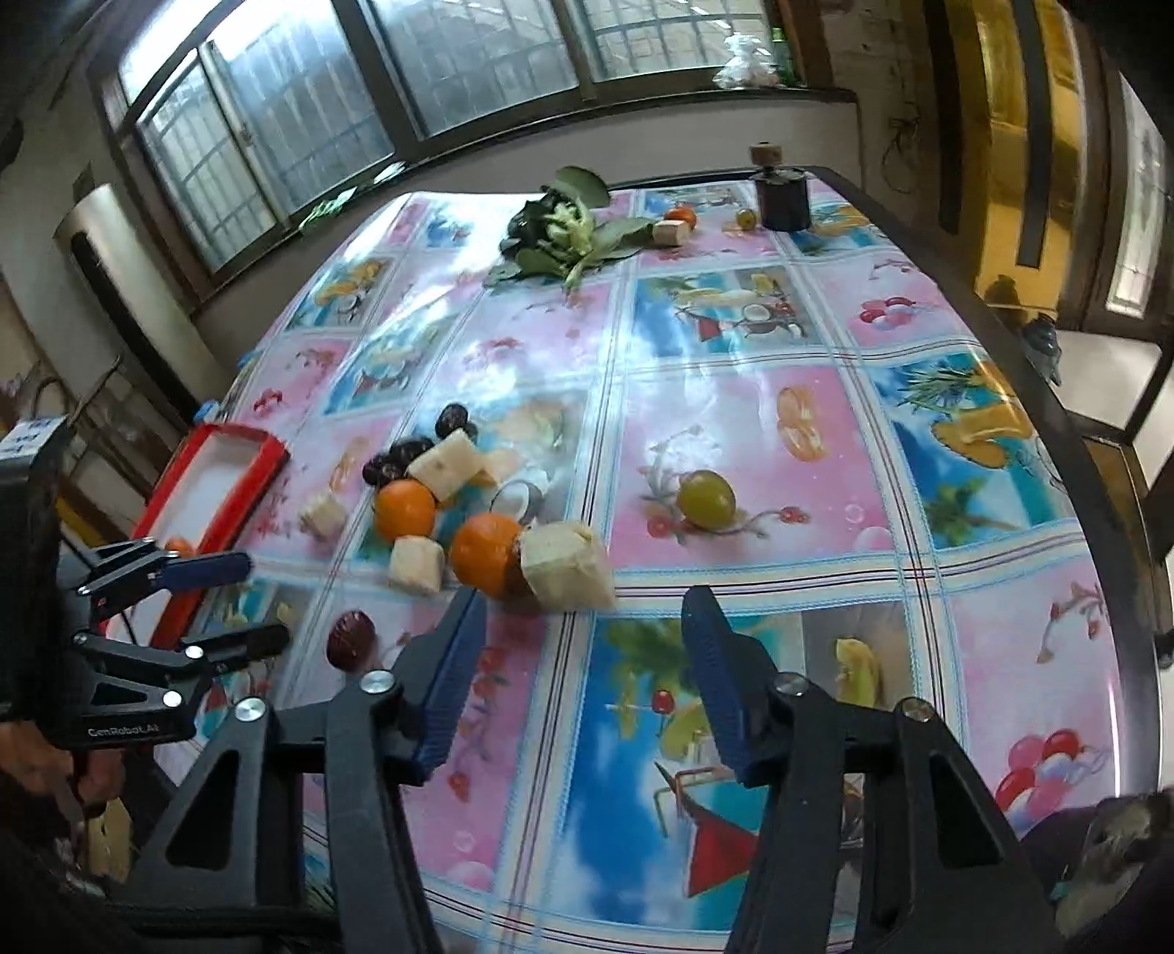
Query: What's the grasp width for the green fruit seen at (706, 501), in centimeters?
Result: 2.5 centimeters
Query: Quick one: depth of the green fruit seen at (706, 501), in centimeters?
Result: 18.2 centimeters
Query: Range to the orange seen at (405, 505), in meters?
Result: 0.213 meters
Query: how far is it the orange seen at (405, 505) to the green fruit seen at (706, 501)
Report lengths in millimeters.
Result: 143 millimeters
